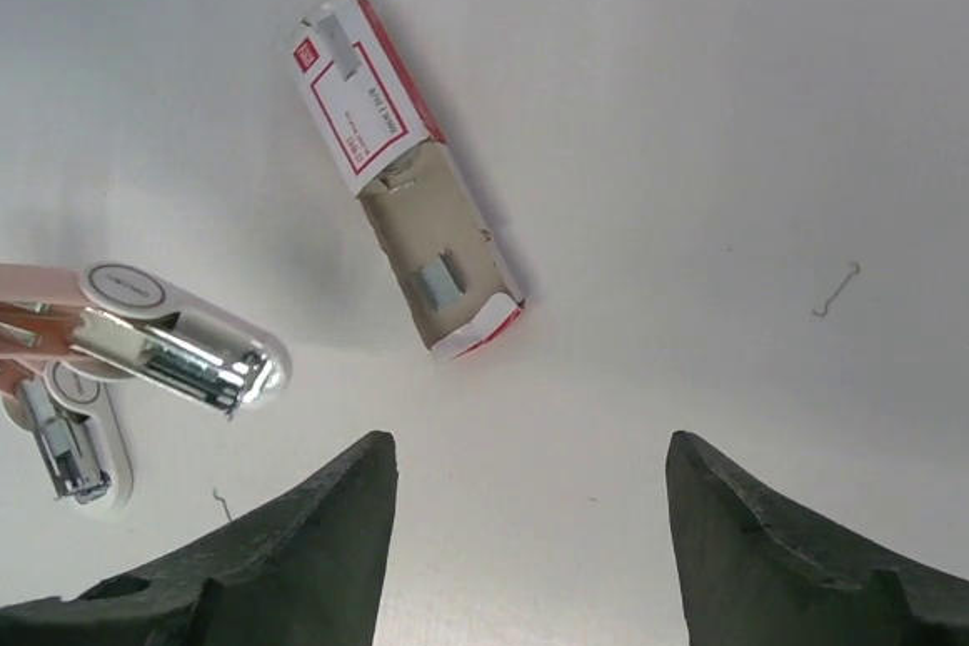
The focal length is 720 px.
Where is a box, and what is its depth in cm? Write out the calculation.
Pixel: (379, 129)
Edges: (319, 8), (485, 343)
Size in pixels = sqrt((485 - 319)^2 + (343 - 8)^2) = 374 px
Real size: about 14.0 cm
Distance from the camera = focal length * real size / size in pixels = 720 * 14.0 / 374 = 27.0 cm
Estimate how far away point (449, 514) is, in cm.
25.7
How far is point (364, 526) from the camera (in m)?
0.118
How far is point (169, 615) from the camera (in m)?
0.060
